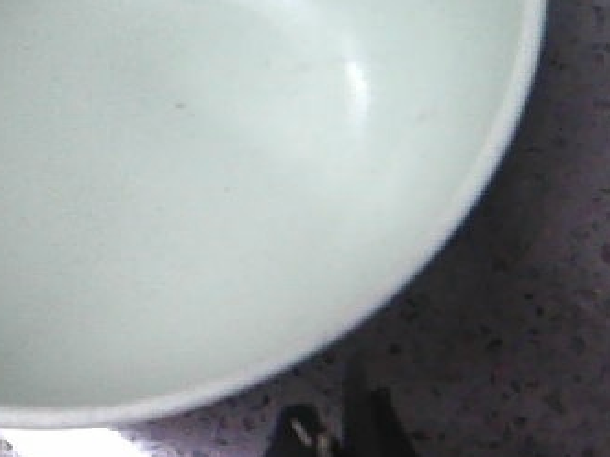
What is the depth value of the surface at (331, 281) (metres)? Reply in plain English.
The surface at (331, 281) is at a depth of 0.157 m.
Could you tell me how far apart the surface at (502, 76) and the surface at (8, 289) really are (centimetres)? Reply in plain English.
The surface at (502, 76) and the surface at (8, 289) are 9.7 cm apart.
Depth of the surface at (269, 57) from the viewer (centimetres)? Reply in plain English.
The distance from the camera to the surface at (269, 57) is 18.5 cm.
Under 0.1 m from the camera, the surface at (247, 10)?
No
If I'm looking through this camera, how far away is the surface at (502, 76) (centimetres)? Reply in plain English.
The camera sees the surface at (502, 76) at a depth of 12.4 cm.
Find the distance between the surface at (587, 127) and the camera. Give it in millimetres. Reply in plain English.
The surface at (587, 127) sits 180 mm from the camera.
